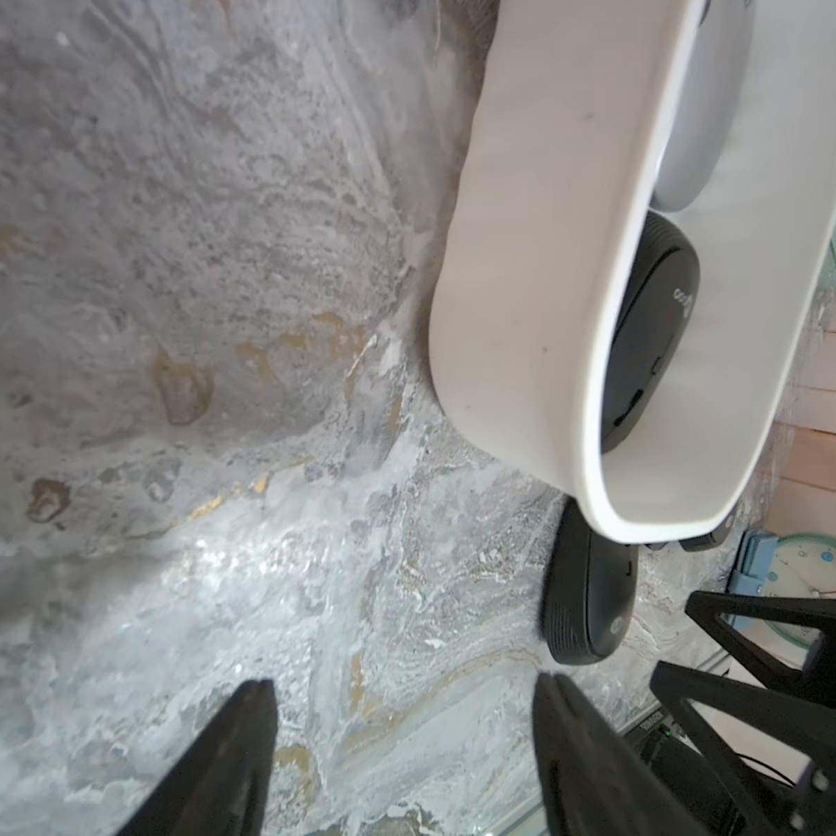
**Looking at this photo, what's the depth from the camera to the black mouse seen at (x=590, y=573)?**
~21.9 centimetres

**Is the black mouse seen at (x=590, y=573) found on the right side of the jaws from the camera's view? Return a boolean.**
true

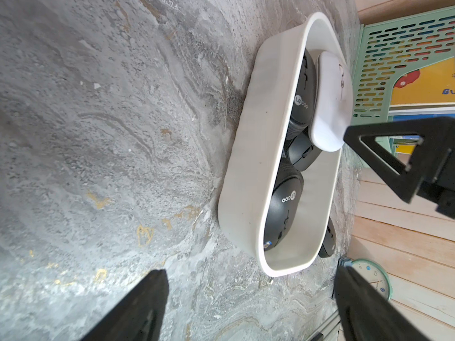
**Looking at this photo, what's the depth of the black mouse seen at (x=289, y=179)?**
~20.6 centimetres

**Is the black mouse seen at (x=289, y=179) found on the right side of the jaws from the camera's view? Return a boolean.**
true

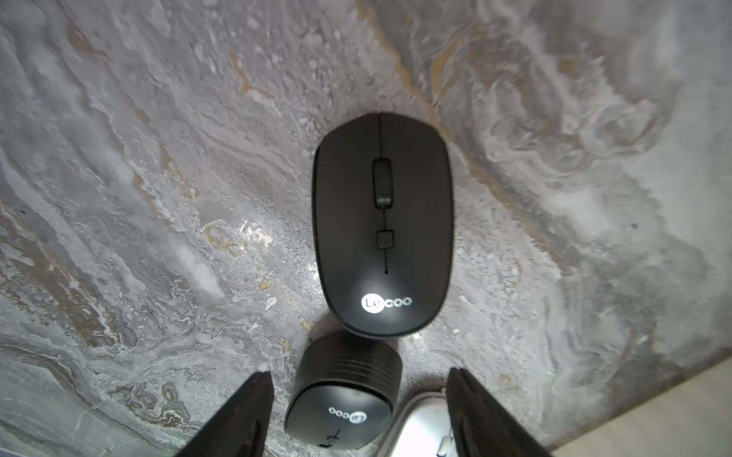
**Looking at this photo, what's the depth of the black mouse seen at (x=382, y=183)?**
~9.5 centimetres

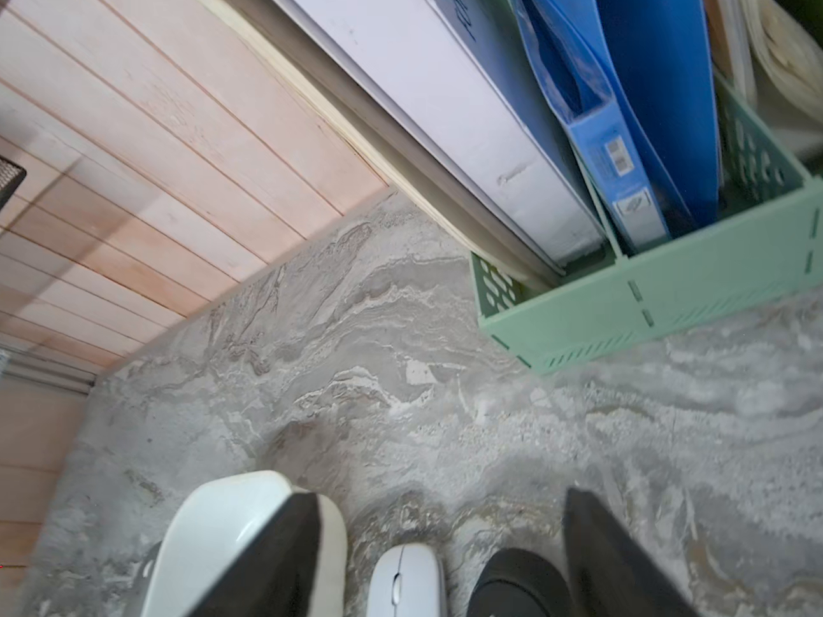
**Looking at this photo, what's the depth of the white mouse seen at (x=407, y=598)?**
~26.9 centimetres

